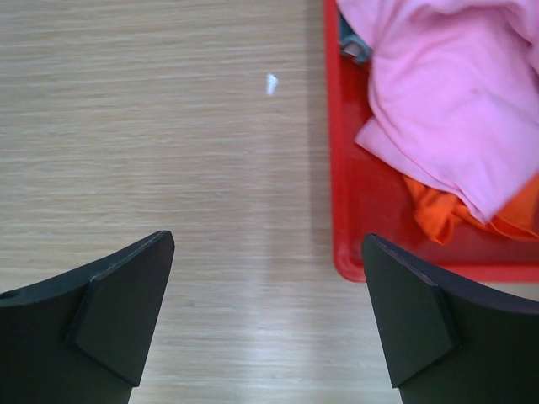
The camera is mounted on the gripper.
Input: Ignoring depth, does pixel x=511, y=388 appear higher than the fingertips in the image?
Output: no
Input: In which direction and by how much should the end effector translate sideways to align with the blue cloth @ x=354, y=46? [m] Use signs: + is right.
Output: 0.091
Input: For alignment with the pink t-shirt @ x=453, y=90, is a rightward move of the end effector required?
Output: yes
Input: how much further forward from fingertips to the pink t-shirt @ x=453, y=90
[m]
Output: 0.219
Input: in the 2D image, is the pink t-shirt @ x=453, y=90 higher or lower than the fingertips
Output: higher
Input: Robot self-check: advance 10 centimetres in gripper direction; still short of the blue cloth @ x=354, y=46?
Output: yes
